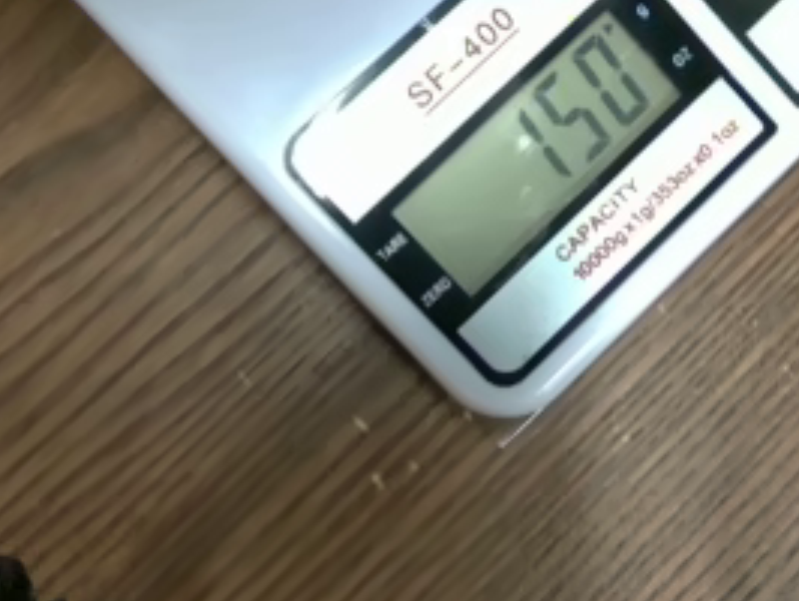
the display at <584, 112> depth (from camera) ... 16.8 cm
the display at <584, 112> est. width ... 2.0 cm
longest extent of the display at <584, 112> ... 5.1 cm
